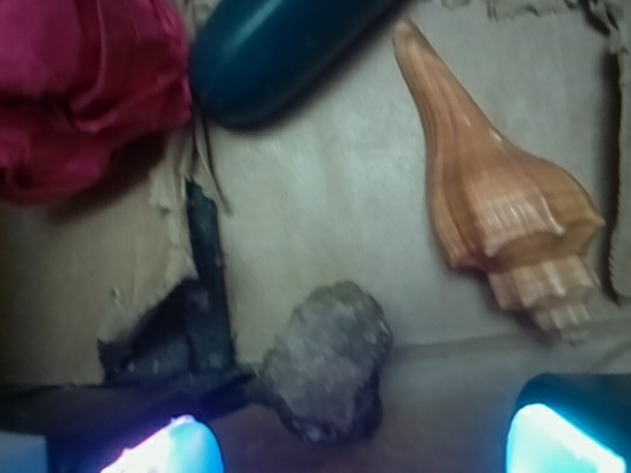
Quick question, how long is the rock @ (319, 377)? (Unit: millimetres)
Roughly 34 millimetres.
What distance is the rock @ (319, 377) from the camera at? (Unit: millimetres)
It's 81 millimetres away.
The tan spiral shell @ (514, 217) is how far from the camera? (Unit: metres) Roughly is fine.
Roughly 0.08 metres from the viewpoint.
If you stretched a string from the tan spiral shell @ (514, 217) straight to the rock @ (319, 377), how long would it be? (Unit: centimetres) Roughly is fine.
I'd say 5 centimetres.
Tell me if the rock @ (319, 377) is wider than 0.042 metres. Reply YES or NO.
NO
